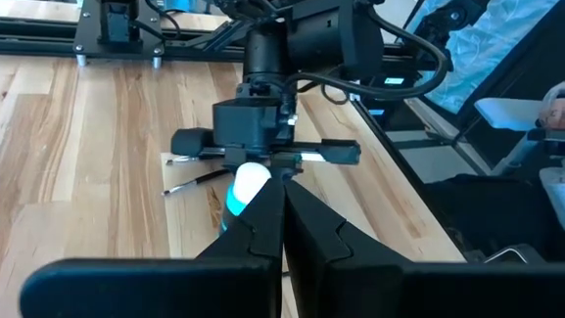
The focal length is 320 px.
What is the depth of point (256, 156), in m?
0.294
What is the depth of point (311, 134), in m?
0.453
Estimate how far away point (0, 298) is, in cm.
23.8
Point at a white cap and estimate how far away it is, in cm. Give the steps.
Position in the image: (253, 176)
Edge pixels: (234, 196), (261, 164)
Span in pixels = sqrt((261 - 234)^2 + (196 - 164)^2) = 42 px
Physical span: about 3.7 cm
Depth = focal length * physical span / span in pixels = 320 * 3.7 / 42 = 28.2 cm
